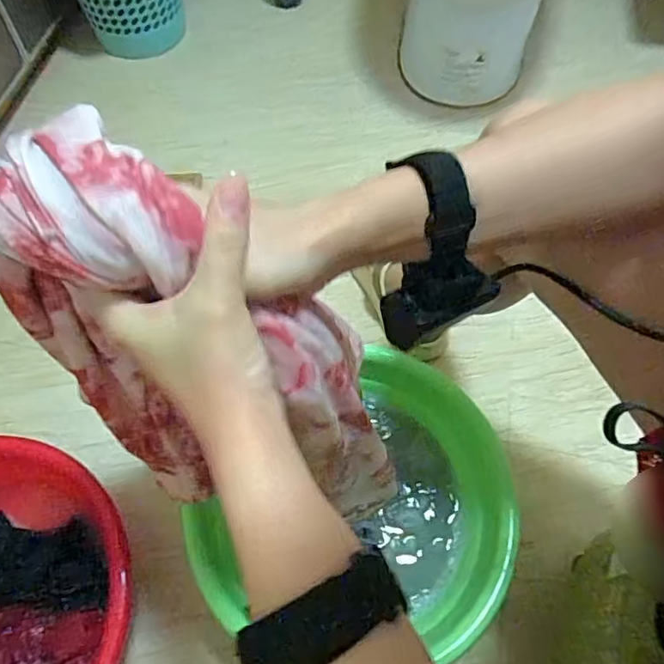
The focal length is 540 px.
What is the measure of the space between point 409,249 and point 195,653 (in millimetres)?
576

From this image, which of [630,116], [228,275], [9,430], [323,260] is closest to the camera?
[228,275]

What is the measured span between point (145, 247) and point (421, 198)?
0.140m

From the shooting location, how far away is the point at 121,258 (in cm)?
22.8

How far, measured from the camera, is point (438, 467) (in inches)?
27.23

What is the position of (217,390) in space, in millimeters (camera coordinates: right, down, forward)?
(-48, 24, 226)

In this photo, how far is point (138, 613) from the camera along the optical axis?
652 millimetres

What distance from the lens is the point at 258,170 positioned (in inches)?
38.53

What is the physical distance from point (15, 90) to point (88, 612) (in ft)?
3.049

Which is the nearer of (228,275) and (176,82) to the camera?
(228,275)

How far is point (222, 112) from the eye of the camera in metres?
1.109

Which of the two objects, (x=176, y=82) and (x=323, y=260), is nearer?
(x=323, y=260)

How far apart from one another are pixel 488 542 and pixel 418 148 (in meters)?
0.721

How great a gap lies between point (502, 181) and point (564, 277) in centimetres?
12.2

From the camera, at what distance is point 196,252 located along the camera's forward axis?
0.774 feet

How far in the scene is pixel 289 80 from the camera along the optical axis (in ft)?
3.804

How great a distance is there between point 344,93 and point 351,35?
200 millimetres

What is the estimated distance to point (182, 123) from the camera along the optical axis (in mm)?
1079

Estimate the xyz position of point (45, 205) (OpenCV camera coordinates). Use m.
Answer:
(-0.118, -0.052, 0.218)

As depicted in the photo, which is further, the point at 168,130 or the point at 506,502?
the point at 168,130

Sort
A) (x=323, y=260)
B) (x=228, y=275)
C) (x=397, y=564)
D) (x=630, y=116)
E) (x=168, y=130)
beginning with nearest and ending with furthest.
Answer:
(x=228, y=275) → (x=323, y=260) → (x=630, y=116) → (x=397, y=564) → (x=168, y=130)

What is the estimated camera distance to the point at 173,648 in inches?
25.16

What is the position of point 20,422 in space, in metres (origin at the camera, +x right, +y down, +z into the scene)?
(-0.449, 0.129, 0.761)
